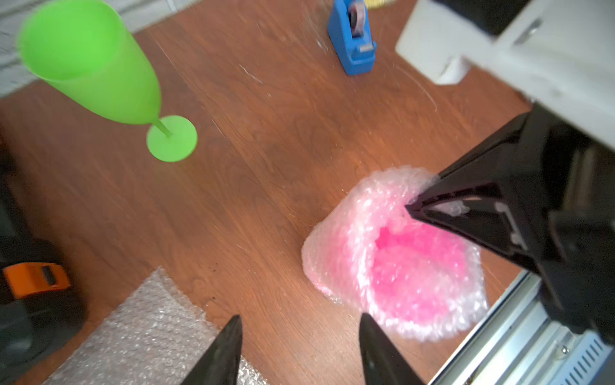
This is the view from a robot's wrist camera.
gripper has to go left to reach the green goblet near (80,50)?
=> yes
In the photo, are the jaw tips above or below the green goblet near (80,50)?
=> below
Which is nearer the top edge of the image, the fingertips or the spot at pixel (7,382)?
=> the fingertips
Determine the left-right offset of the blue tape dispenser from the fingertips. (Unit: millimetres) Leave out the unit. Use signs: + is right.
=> +79
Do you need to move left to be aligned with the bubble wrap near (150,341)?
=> yes
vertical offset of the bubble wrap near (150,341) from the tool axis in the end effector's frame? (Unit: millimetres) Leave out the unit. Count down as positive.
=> +193
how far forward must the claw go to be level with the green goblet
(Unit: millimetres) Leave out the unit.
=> 192
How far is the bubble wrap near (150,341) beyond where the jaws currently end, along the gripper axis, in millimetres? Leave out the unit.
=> 108
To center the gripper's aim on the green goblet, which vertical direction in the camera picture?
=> up
